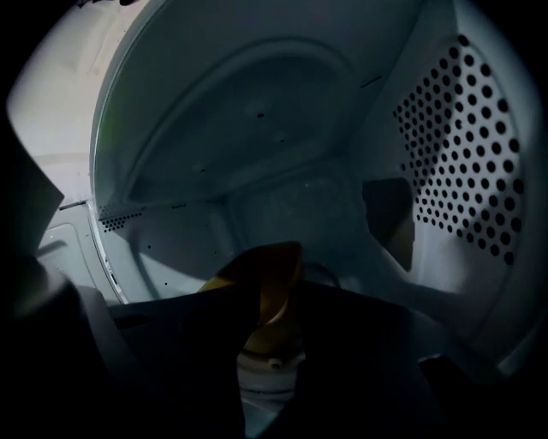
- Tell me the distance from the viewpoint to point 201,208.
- It's 266 mm away.
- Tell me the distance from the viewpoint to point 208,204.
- It's 284 mm away.
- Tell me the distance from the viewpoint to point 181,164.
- It's 127 mm away.
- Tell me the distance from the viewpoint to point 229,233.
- It's 324 mm away.
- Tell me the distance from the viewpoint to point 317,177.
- It's 239 mm away.
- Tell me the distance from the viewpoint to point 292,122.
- It's 120 mm away.
